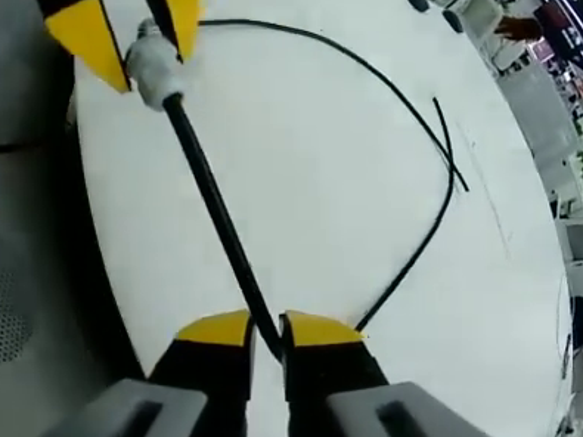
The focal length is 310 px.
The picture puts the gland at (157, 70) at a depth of 0.09 metres.
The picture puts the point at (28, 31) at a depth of 0.15 metres.
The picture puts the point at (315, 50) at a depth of 0.34 metres.
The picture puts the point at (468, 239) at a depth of 0.40 metres.
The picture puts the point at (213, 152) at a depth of 0.23 metres.
